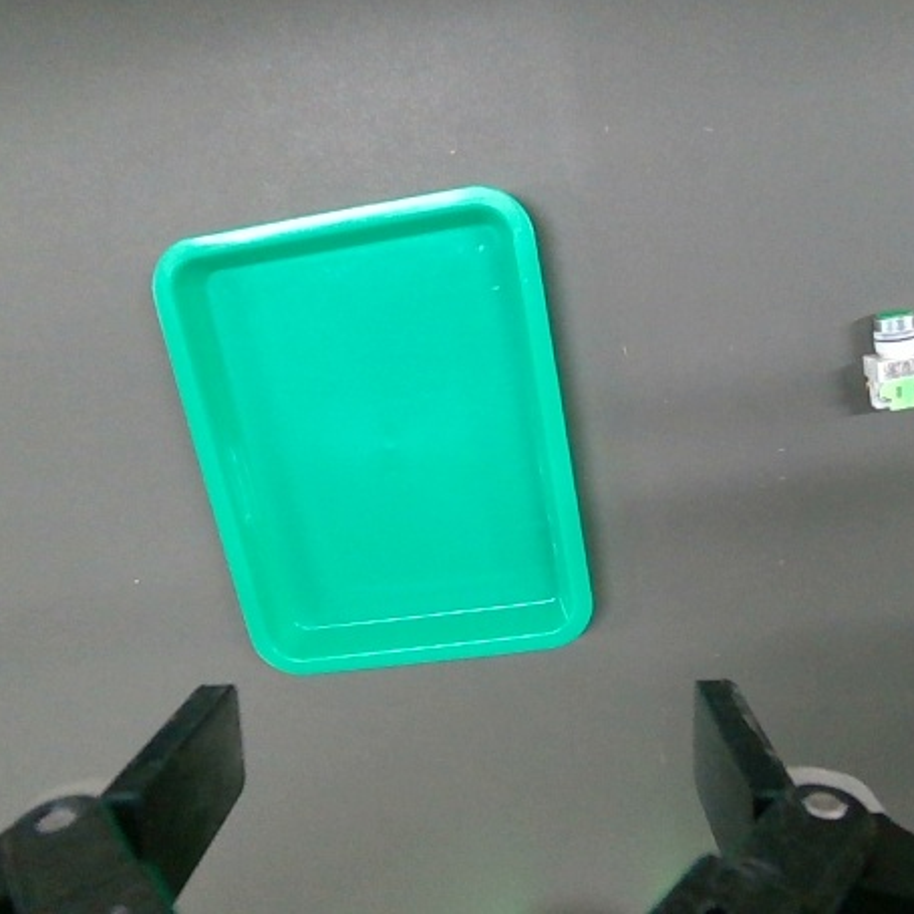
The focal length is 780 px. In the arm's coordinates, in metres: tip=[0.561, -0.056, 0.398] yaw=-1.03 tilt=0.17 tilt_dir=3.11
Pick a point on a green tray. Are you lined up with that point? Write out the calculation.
Green tray: at (363, 351)
Spot straight below the gripper: (555, 402)
Offset right in the image ≈ -0.137 m
Offset up in the image ≈ 0.033 m
Image right, in the arm's axes = (cos(yaw), sin(yaw)) = (cos(-1.03), sin(-1.03)) = (0.515, -0.857)
Image up, in the arm's axes = (-sin(yaw), cos(yaw)) = (0.857, 0.515)
Move = offset right × image right + offset up × image up = -0.137 × (0.515, -0.857) + 0.033 × (0.857, 0.515) = (-0.042, 0.134) m
Goal = tip + move = (0.561, -0.056) + (-0.042, 0.134) = (0.519, 0.078) m
Length of the move = √((-0.042)² + 0.134²) = 0.140 m
Lined up (within 0.02 m)? 0.140 ≥ 0.02, so no
